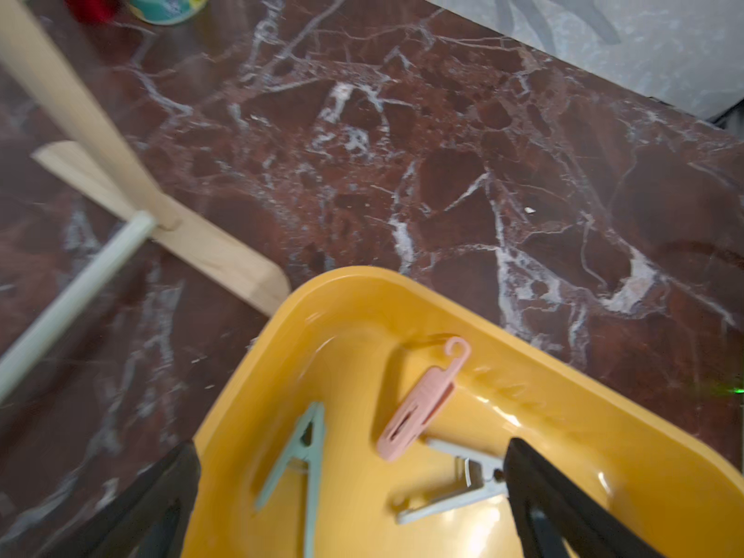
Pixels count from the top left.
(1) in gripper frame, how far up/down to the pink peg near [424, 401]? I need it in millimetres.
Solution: Down: 50 millimetres
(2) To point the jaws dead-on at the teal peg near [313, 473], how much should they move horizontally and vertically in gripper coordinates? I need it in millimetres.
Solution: Left: 21 millimetres, then down: 86 millimetres
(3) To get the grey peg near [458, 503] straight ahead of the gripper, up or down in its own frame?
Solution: Down
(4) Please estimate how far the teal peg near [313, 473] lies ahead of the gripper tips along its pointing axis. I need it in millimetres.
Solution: About 50 millimetres
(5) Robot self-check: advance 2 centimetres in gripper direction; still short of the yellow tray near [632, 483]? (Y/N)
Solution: Y
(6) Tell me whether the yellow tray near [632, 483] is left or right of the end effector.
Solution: Right
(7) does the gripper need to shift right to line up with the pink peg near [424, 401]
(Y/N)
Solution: Y
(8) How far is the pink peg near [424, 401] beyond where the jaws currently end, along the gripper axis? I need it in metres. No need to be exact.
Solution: About 0.07 metres
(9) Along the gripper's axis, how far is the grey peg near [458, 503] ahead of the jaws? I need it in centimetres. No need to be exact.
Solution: About 4 centimetres
